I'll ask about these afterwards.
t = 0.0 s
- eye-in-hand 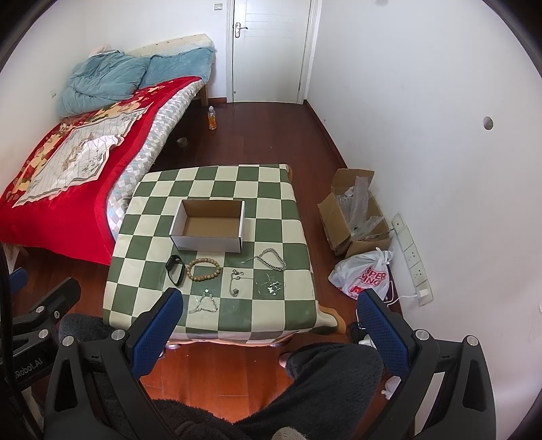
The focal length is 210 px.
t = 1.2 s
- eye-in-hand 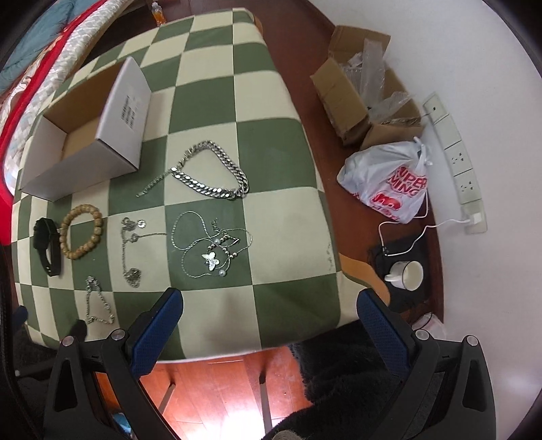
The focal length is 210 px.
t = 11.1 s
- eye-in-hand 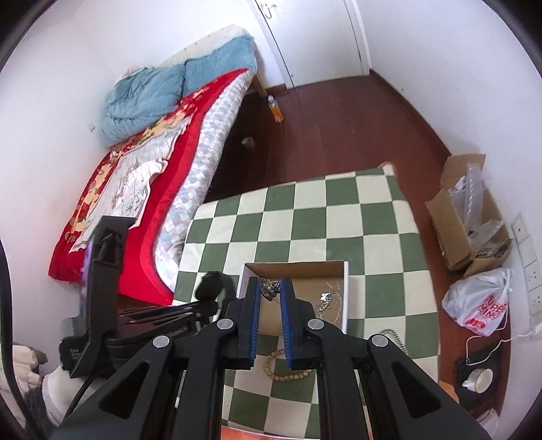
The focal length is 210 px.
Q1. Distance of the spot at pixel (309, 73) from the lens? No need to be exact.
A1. approximately 67 in

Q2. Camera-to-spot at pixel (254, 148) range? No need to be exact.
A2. approximately 57 in

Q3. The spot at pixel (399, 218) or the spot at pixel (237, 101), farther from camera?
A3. the spot at pixel (237, 101)

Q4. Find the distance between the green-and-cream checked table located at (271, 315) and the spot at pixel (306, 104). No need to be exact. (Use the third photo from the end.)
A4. approximately 98 in

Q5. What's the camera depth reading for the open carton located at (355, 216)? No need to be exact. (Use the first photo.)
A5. approximately 42 in

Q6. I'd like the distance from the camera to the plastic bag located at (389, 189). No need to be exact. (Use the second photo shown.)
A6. approximately 20 in

